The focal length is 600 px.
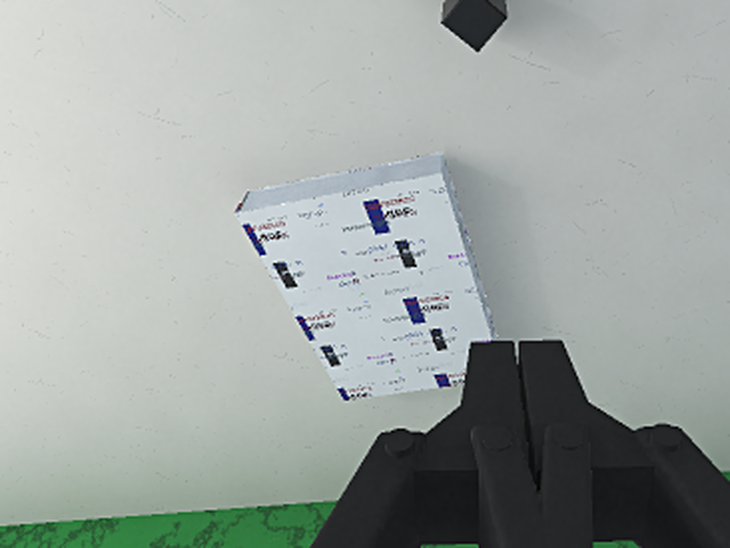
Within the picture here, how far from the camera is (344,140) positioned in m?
0.469

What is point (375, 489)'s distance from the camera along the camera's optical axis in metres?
0.089

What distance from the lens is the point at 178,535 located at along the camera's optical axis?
88.3cm

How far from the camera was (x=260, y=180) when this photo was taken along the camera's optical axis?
506mm

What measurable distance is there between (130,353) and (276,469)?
0.807ft

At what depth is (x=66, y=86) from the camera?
18.66 inches

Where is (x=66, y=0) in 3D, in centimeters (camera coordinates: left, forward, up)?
(19.4, 42.9, 18.3)

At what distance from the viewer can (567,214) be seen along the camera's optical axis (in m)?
0.483

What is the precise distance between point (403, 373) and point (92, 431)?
412 millimetres

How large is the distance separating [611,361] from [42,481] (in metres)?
0.746

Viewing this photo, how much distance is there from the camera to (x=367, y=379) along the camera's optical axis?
2.008ft

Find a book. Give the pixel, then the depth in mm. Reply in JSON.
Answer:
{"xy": [375, 274], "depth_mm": 515}

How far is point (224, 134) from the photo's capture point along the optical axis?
0.481m

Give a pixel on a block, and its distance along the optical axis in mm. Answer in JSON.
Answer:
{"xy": [473, 10], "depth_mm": 348}

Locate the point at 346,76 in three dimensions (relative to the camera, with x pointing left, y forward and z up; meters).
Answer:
(0.012, 0.433, 0.142)
